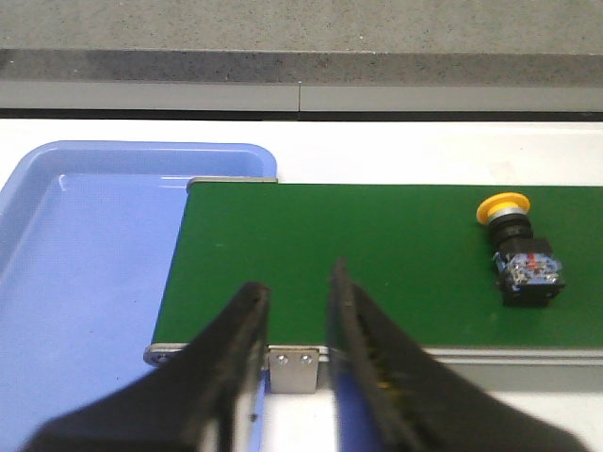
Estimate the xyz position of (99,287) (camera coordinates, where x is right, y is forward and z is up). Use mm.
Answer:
(-177, 407, -72)

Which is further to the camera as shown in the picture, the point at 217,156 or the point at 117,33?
the point at 117,33

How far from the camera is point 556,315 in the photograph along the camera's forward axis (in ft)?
1.058

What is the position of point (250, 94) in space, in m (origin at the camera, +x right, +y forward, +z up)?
(-0.062, 0.552, 0.132)

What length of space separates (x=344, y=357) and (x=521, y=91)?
1.802 ft

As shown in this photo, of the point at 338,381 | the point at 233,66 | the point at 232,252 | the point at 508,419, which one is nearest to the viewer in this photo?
the point at 508,419

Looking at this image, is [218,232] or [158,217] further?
[158,217]

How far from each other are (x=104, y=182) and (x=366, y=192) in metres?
0.282

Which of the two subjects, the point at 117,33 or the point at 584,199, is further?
the point at 117,33

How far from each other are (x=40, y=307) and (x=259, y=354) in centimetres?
36.2

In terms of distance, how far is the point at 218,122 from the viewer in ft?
1.889

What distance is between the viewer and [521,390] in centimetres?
35.0

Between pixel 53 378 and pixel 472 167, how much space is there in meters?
0.453

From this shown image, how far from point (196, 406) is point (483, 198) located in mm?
376

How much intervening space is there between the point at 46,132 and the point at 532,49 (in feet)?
1.853

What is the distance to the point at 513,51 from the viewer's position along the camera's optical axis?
510 millimetres

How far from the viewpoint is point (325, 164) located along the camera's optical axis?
0.529 m

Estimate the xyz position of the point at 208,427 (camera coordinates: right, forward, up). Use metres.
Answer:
(-0.012, 0.061, -0.029)

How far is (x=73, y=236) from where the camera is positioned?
445mm

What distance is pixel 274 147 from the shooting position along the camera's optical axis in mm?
548

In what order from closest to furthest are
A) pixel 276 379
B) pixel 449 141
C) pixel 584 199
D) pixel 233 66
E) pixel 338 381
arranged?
pixel 338 381 < pixel 276 379 < pixel 584 199 < pixel 233 66 < pixel 449 141

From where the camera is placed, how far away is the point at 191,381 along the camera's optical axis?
69mm

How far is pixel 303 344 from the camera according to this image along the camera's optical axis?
0.304m
